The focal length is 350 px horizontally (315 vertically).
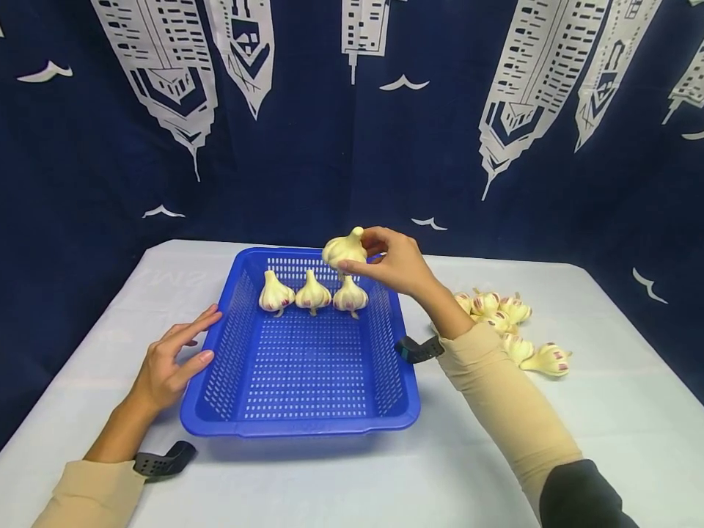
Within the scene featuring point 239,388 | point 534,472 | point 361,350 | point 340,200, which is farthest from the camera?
point 340,200

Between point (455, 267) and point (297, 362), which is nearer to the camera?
point (297, 362)

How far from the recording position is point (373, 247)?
0.499m

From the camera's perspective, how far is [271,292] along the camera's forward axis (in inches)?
23.80

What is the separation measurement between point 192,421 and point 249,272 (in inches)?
11.28

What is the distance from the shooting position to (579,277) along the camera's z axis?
0.795 metres

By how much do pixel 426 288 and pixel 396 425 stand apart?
0.176 m

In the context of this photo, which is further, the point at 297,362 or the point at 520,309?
the point at 520,309

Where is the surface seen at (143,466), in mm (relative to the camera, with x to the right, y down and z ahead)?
(-226, 245, 394)

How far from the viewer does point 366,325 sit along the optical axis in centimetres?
61.1

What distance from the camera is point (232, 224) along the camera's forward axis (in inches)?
31.08

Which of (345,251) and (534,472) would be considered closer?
(534,472)

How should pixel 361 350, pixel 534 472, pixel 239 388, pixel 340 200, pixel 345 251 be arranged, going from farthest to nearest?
1. pixel 340 200
2. pixel 361 350
3. pixel 239 388
4. pixel 345 251
5. pixel 534 472

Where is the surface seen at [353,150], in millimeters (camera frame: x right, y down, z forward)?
(3, -232, 642)

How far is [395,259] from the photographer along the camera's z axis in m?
0.430

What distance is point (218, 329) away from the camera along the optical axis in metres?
0.477

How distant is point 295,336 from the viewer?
23.46 inches

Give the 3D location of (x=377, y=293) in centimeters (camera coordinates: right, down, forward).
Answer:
(4.7, 6.0, 63.7)

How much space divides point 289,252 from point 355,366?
0.250 m

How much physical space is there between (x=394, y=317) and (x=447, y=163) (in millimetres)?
366

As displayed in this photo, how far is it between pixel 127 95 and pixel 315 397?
580mm

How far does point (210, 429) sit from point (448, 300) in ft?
0.984

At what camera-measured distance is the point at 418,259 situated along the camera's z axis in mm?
431
